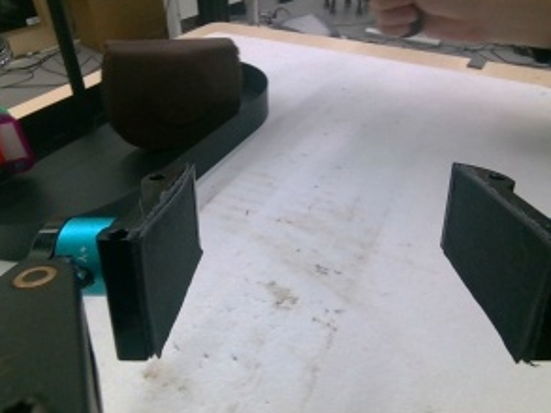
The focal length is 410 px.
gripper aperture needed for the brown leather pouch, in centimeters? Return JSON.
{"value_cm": 10.8}
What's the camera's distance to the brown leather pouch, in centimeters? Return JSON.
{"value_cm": 31.6}
